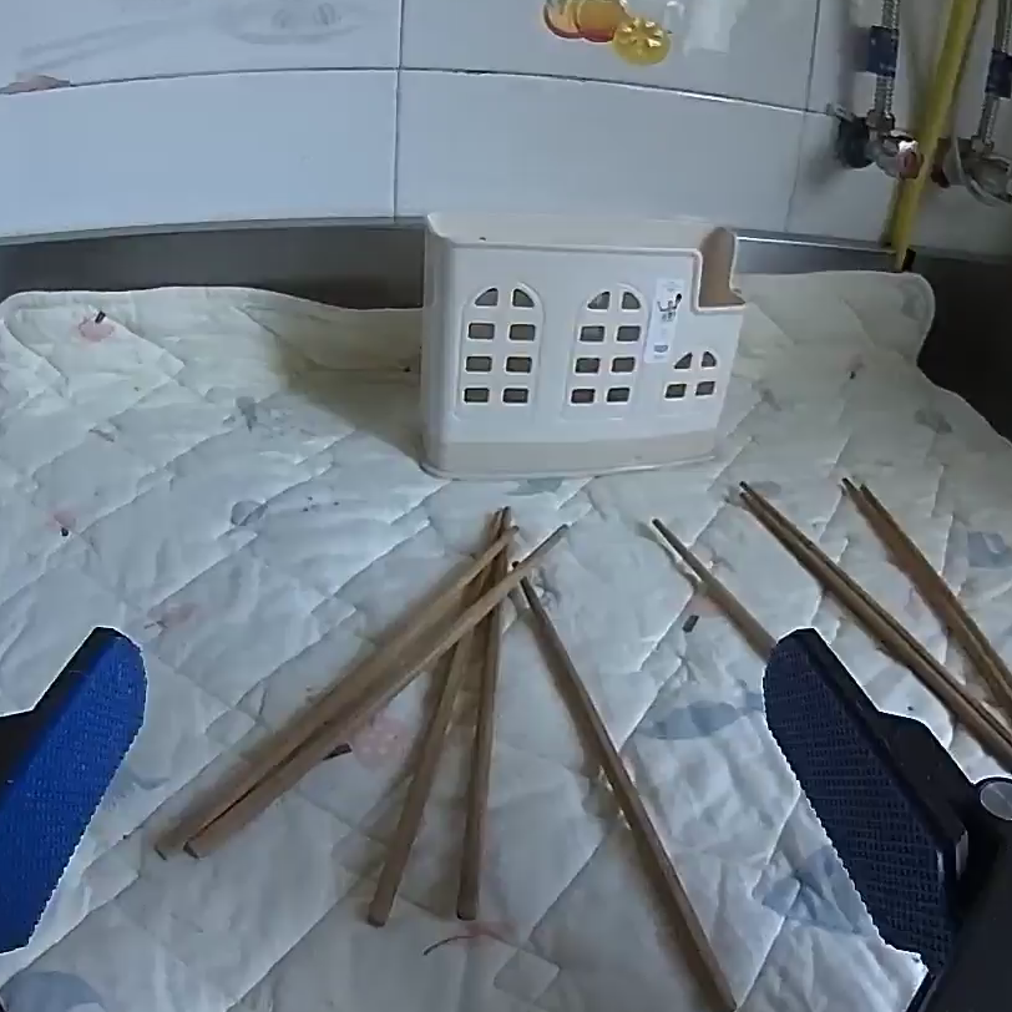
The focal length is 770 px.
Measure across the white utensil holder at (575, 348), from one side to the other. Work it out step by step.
Physical size ≈ 15.5 cm
Opposite edges: (583, 219), (583, 472)
Apparent size = 472 − 219 = 253 px
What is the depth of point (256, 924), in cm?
20.7
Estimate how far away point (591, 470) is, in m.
0.46
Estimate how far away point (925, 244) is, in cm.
62.0
